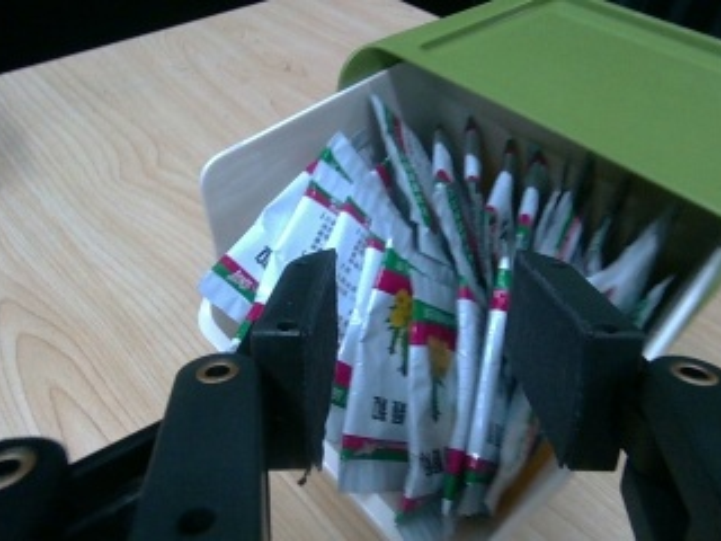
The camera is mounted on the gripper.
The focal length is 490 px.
<question>Farther one, the spot at pixel 521,501 or the spot at pixel 273,217?
Options: the spot at pixel 273,217 | the spot at pixel 521,501</question>
<answer>the spot at pixel 273,217</answer>
<question>Which of these two is further from the camera: the spot at pixel 23,424, the spot at pixel 239,41?
Options: the spot at pixel 23,424 | the spot at pixel 239,41</question>
<answer>the spot at pixel 239,41</answer>
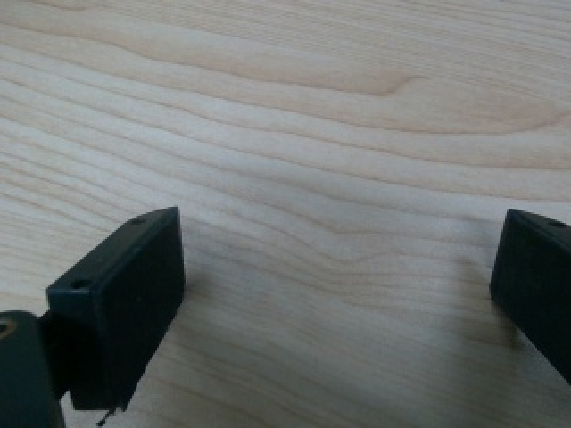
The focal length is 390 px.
<question>Farther one, the spot at pixel 104,352 or the spot at pixel 120,74?
Options: the spot at pixel 120,74 | the spot at pixel 104,352</question>
<answer>the spot at pixel 120,74</answer>
<question>Which of these two is further from the camera: the spot at pixel 339,325, the spot at pixel 4,22?
Options: the spot at pixel 339,325 | the spot at pixel 4,22</question>
<answer>the spot at pixel 4,22</answer>
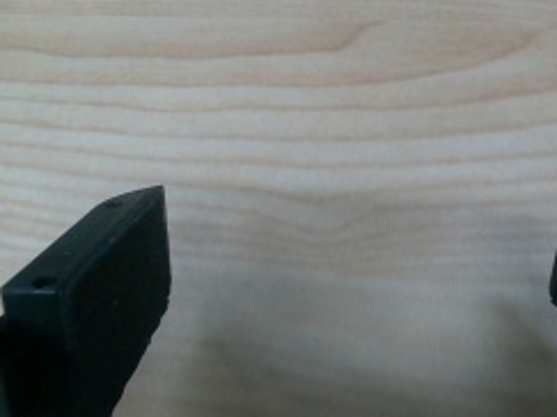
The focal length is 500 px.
<question>Farther one, the spot at pixel 241,360 or the spot at pixel 51,104?
Options: the spot at pixel 241,360 | the spot at pixel 51,104</question>
<answer>the spot at pixel 51,104</answer>
<question>Which of these two is further from the camera: the spot at pixel 280,67, the spot at pixel 260,255?
Options: the spot at pixel 260,255 | the spot at pixel 280,67</question>
<answer>the spot at pixel 280,67</answer>
